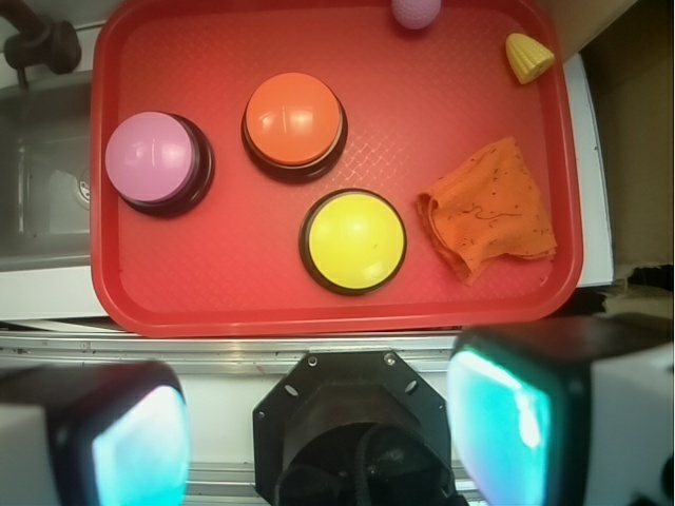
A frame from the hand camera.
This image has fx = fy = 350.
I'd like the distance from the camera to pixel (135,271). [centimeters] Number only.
29.8
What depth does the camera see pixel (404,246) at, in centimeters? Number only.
26.7
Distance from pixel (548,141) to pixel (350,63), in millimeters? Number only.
188
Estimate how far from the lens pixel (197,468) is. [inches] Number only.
11.5
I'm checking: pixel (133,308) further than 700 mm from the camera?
No.
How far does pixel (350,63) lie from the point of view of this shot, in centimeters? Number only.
30.3
